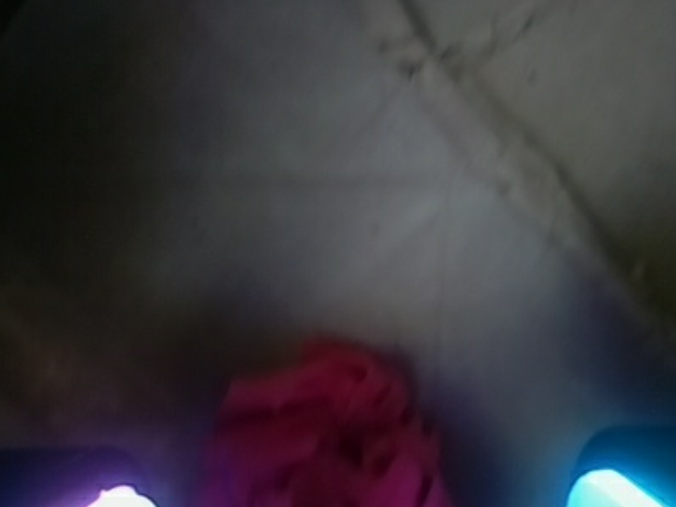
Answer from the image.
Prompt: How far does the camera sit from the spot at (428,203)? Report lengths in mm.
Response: Approximately 108 millimeters.

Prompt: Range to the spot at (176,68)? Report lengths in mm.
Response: I'd estimate 103 millimeters.

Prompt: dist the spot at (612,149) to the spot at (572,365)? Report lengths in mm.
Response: roughly 42 millimeters

